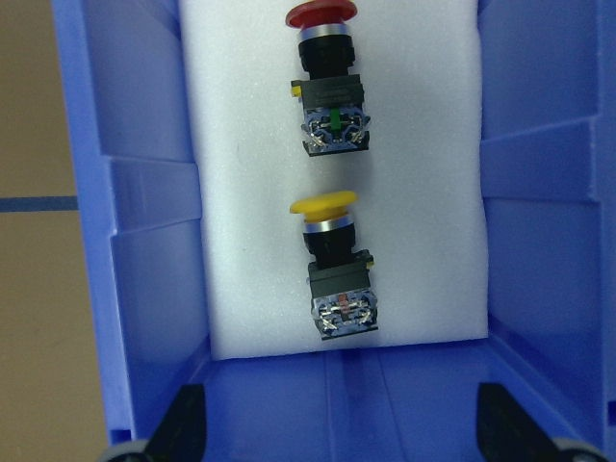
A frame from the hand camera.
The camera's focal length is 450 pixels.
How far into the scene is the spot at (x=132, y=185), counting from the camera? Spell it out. Eighteen centimetres.
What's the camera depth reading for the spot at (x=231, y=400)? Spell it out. Twenty-three centimetres.
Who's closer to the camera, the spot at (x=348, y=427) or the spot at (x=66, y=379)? The spot at (x=348, y=427).
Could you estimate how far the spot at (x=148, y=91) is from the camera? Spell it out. Twenty-one centimetres.
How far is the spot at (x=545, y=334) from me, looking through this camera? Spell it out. Twenty centimetres.
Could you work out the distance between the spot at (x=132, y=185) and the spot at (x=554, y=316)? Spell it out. Nineteen centimetres.
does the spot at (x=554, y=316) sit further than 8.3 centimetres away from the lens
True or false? True.
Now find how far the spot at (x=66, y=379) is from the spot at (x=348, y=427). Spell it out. Twenty-two centimetres.
